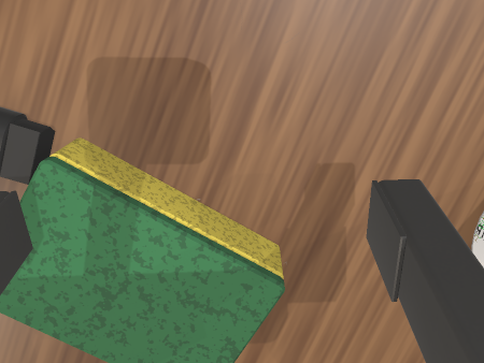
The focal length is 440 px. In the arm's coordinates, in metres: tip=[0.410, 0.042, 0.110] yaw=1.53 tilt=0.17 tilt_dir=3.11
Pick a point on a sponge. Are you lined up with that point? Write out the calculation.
Sponge: pixel (139, 272)
Going straight down, the gripper lands at: (211, 166)
Gap right in the picture ~ -0.025 m
Gap up in the picture ~ -0.028 m
Picture right, in the arm's axes = (cos(yaw), sin(yaw)) = (cos(1.53), sin(1.53)) = (0.041, 0.999)
Picture up, in the arm's axes = (-sin(yaw), cos(yaw)) = (-0.999, 0.041)
Move = gap right * picture right + gap up * picture up = -0.025 * (0.041, 0.999) + (-0.028) * (-0.999, 0.041) = (0.027, -0.026) m
Goal = tip + move = (0.410, 0.042) + (0.027, -0.026) = (0.437, 0.016) m
Distance to move = sqrt(0.027**2 + (-0.026)**2) = 0.037 m
Lined up (within 0.02 m)? 0.037 >= 0.02, so no
